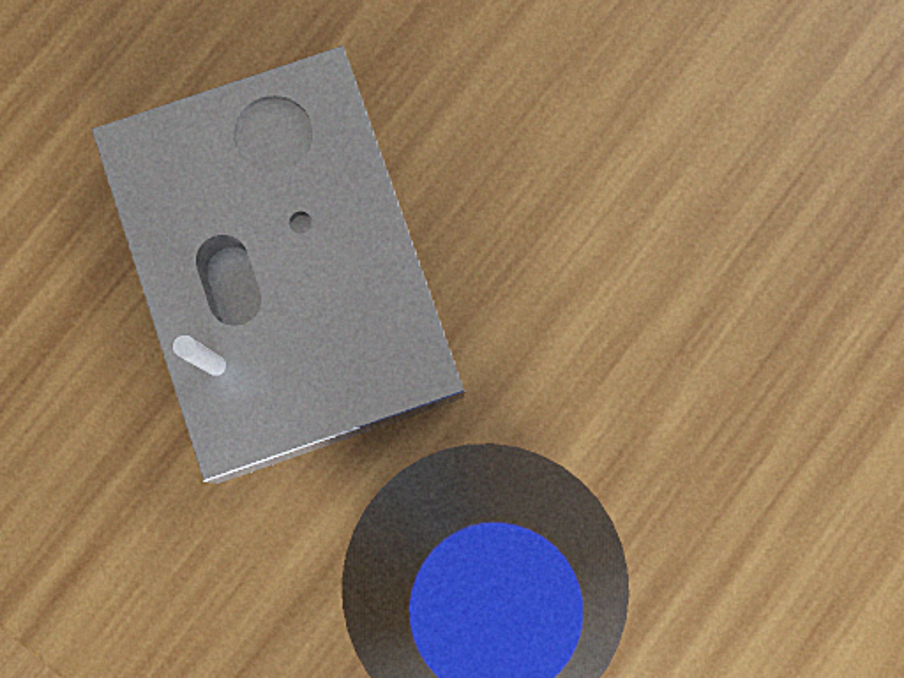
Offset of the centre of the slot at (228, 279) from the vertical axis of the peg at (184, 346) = 2.8 centimeters
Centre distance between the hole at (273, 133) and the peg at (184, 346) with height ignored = 7.9 centimeters
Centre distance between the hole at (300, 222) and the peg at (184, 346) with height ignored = 5.4 centimeters
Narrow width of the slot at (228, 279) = 1.7 centimeters
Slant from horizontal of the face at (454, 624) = 0°
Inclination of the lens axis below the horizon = 82°
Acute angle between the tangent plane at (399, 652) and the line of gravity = 25°
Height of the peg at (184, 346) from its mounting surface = 4.8 centimeters
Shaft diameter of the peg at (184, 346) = 0.6 centimeters
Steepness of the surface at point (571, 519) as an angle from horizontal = 65°
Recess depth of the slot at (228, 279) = 1.9 centimeters
